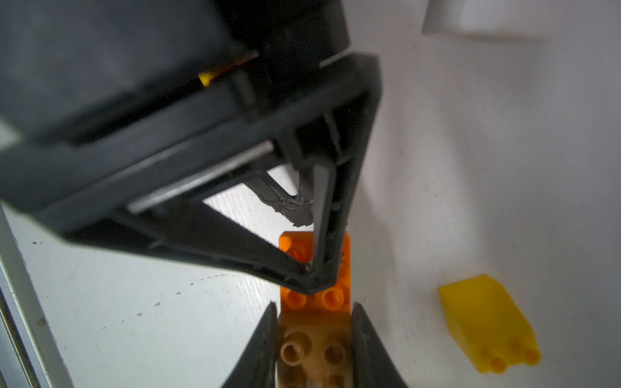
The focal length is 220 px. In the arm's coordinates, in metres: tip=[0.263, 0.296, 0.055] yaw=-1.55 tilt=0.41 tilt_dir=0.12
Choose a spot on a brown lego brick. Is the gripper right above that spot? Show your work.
Brown lego brick: at (312, 349)
Where the gripper would land: (312, 317)
Error right in the image ≈ 0.001 m
Error up in the image ≈ -0.006 m
Image right, in the arm's axes = (cos(yaw), sin(yaw)) = (cos(-1.55), sin(-1.55)) = (0.021, -1.000)
Image up, in the arm's axes = (-sin(yaw), cos(yaw)) = (1.000, 0.021)
Move = error right * image right + error up * image up = 0.001 * (0.021, -1.000) + (-0.006) * (1.000, 0.021) = (-0.006, -0.001) m
Target = tip + move = (0.263, 0.296) + (-0.006, -0.001) = (0.257, 0.295) m
Length of the move = sqrt((-0.006)^2 + (-0.001)^2) = 0.006 m
Lined up (within 0.02 m)? 0.006 < 0.02, so yes
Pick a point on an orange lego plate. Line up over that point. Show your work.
Orange lego plate: at (331, 299)
Where the gripper would land: (312, 317)
Error right in the image ≈ 0.008 m
Error up in the image ≈ 0.008 m
Image right, in the arm's axes = (cos(yaw), sin(yaw)) = (cos(-1.55), sin(-1.55)) = (0.021, -1.000)
Image up, in the arm's axes = (-sin(yaw), cos(yaw)) = (1.000, 0.021)
Move = error right * image right + error up * image up = 0.008 * (0.021, -1.000) + 0.008 * (1.000, 0.021) = (0.008, -0.008) m
Target = tip + move = (0.263, 0.296) + (0.008, -0.008) = (0.271, 0.288) m
Length of the move = sqrt(0.008^2 + (-0.008)^2) = 0.011 m
Lined up to begin with (within 0.02 m)? 0.011 < 0.02, so yes
